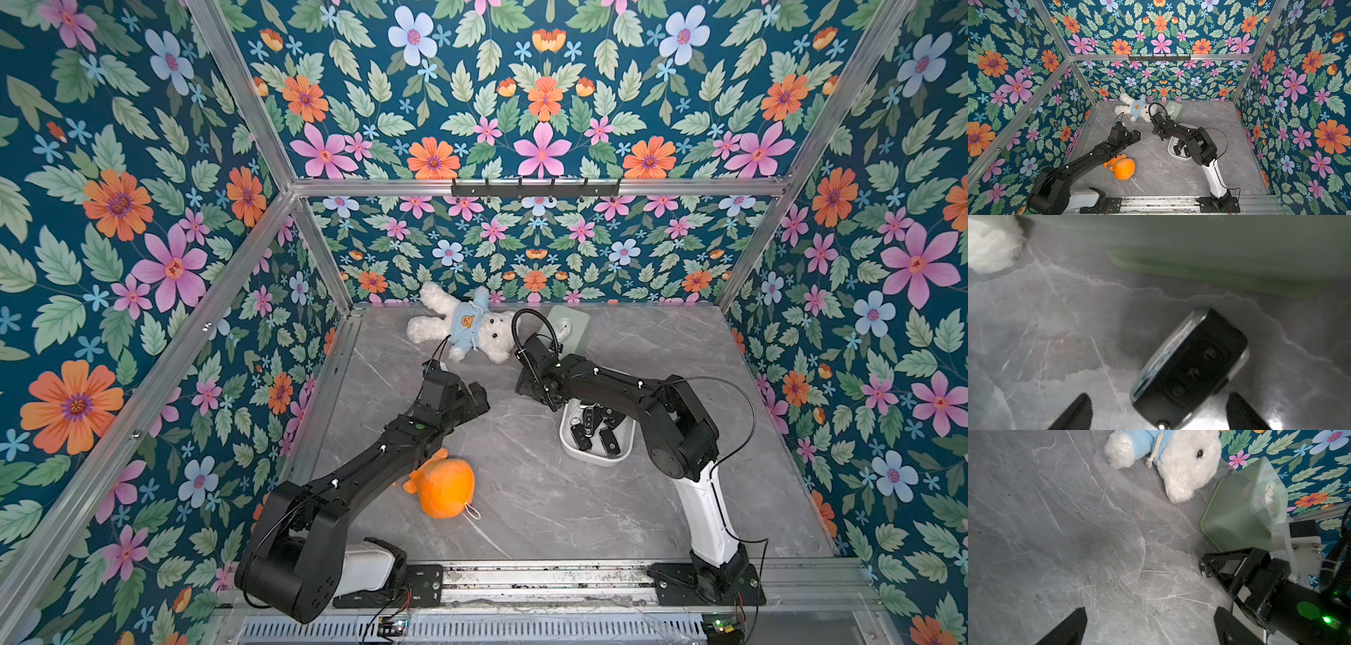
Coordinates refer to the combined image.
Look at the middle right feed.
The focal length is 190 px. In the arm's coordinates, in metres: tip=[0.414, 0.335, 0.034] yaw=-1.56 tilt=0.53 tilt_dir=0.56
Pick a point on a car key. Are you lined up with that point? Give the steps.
Car key: at (1190, 370)
Going straight down, the gripper lands at: (1153, 403)
Error right in the picture ≈ 0.018 m
Error up in the picture ≈ 0.018 m
Picture right, in the arm's axes = (cos(yaw), sin(yaw)) = (cos(-1.56), sin(-1.56)) = (0.011, -1.000)
Picture up, in the arm's axes = (-sin(yaw), cos(yaw)) = (1.000, 0.011)
Move = error right × picture right + error up × picture up = 0.018 × (0.011, -1.000) + 0.018 × (1.000, 0.011) = (0.018, -0.018) m
Goal = tip + move = (0.414, 0.335) + (0.018, -0.018) = (0.432, 0.317) m
Length of the move = √(0.018² + (-0.018)²) = 0.025 m
Lined up (within 0.02 m)? 0.025 ≥ 0.02, so no
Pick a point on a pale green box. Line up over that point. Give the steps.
Pale green box: at (1210, 272)
Going straight down, the gripper lands at: (1153, 403)
Error right in the picture ≈ 0.027 m
Error up in the picture ≈ 0.063 m
Picture right, in the arm's axes = (cos(yaw), sin(yaw)) = (cos(-1.56), sin(-1.56)) = (0.011, -1.000)
Picture up, in the arm's axes = (-sin(yaw), cos(yaw)) = (1.000, 0.011)
Move = error right × picture right + error up × picture up = 0.027 × (0.011, -1.000) + 0.063 × (1.000, 0.011) = (0.063, -0.026) m
Goal = tip + move = (0.414, 0.335) + (0.063, -0.026) = (0.477, 0.309) m
Length of the move = √(0.063² + (-0.026)²) = 0.068 m
Lined up already (within 0.02 m)? 0.068 ≥ 0.02, so no
